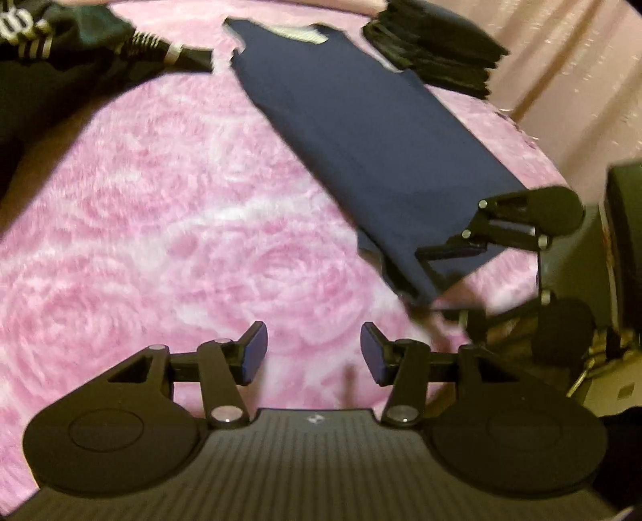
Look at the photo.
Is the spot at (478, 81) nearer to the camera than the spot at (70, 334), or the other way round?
the spot at (70, 334)
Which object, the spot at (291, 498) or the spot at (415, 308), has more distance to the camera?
the spot at (415, 308)
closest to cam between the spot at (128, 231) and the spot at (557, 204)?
the spot at (557, 204)
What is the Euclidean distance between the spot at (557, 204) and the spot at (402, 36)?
67.4cm
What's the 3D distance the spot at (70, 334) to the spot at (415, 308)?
28.7cm
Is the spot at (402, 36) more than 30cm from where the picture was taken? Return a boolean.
true
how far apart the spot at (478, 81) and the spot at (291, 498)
99.2cm
